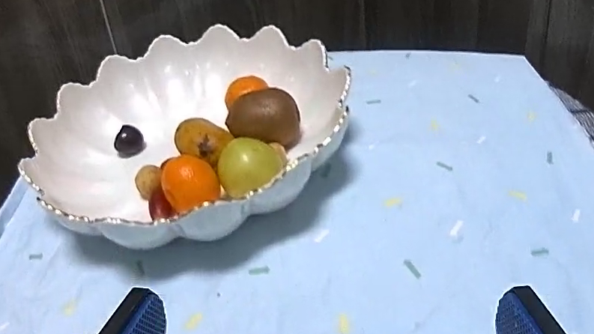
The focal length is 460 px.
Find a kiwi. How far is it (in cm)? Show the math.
Pixel: (267, 115)
Endpoints: (231, 106), (299, 121)
Apparent size = sqrt((299 - 231)^2 + (121 - 106)^2) = 70 px
Actual size ≈ 5.8 cm
Distance from the camera = focal length * actual size / apparent size = 460 * 5.8 / 70 = 38.1 cm
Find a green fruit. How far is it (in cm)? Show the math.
Pixel: (249, 162)
Endpoints: (220, 181), (271, 147)
Apparent size = sqrt((271 - 220)^2 + (181 - 147)^2) = 61 px
Actual size ≈ 4.5 cm
Distance from the camera = focal length * actual size / apparent size = 460 * 4.5 / 61 = 33.9 cm
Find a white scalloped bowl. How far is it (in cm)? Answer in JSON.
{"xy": [79, 179], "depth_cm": 36.2}
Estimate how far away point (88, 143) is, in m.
0.40
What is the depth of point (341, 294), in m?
0.28
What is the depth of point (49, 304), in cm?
28.2
